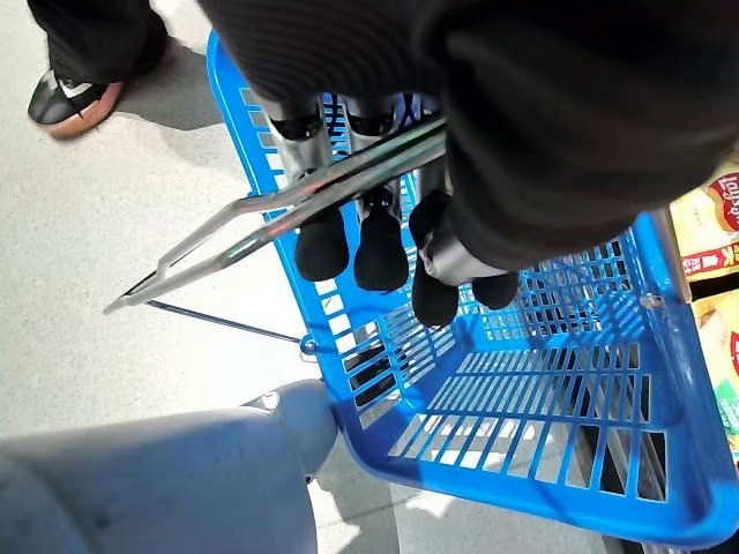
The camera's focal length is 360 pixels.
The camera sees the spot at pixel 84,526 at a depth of 10.8 centimetres.
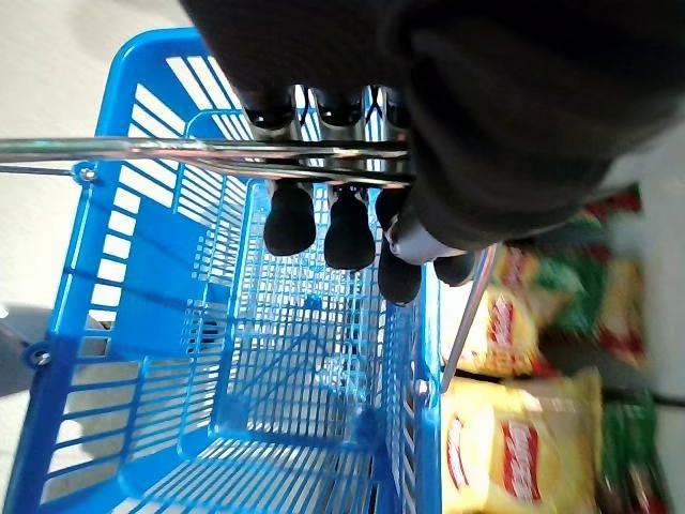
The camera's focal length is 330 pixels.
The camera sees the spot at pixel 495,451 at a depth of 44.5 centimetres.
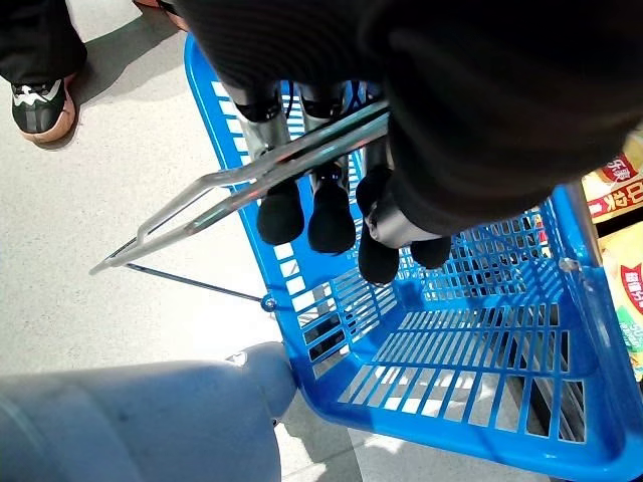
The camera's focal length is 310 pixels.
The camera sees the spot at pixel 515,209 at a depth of 6.9 centimetres.
